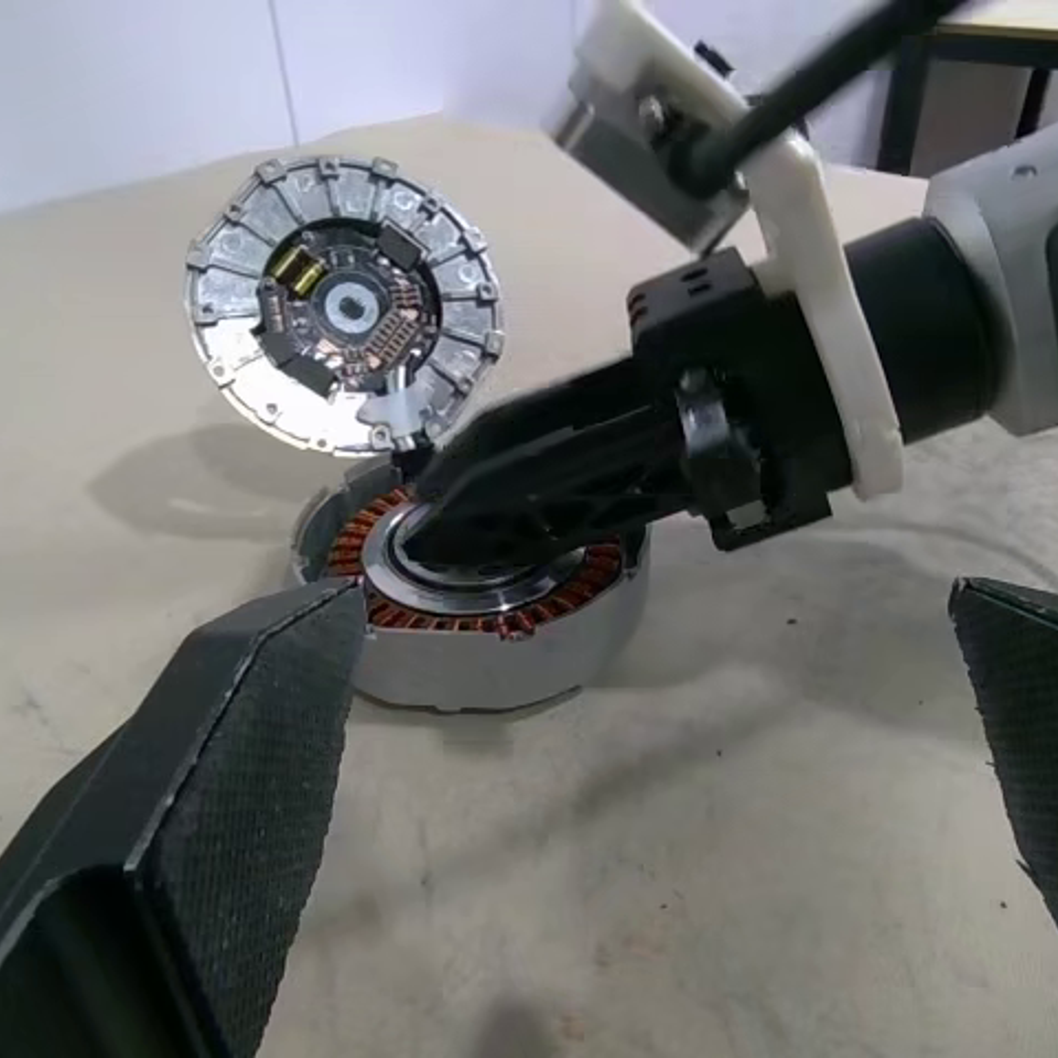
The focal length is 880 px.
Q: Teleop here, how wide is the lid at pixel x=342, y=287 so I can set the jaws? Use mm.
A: 83
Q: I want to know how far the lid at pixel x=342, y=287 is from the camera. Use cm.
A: 25
